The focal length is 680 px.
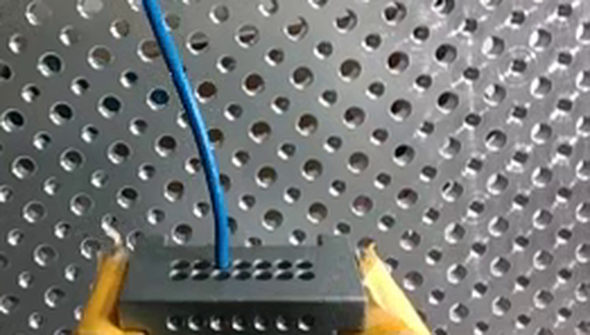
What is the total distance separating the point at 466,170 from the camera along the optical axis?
0.309 metres

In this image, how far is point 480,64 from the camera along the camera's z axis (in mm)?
296

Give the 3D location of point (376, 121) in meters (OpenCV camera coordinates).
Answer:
(0.034, -0.020, 0.295)

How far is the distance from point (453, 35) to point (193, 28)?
0.352ft

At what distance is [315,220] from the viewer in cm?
30.5

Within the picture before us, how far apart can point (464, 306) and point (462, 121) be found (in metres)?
0.090

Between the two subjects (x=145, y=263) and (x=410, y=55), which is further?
(x=410, y=55)

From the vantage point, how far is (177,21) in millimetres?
273

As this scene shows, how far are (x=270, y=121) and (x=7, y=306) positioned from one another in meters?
0.143

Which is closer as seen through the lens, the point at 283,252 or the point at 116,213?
the point at 283,252

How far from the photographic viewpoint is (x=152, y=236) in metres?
0.293

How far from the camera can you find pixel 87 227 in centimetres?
28.7

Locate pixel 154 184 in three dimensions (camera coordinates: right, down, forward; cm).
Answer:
(-6.0, 0.7, 28.7)

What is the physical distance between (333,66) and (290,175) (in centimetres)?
4.9

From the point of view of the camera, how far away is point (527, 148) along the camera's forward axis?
310 millimetres

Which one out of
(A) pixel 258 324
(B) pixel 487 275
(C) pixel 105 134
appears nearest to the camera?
(A) pixel 258 324

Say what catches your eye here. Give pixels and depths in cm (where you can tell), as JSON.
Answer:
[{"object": "table", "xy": [482, 118], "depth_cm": 30.3}, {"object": "black connector", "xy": [243, 275], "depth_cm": 12.8}, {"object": "blue cable", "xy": [186, 96]}]

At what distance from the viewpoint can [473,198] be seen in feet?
1.024
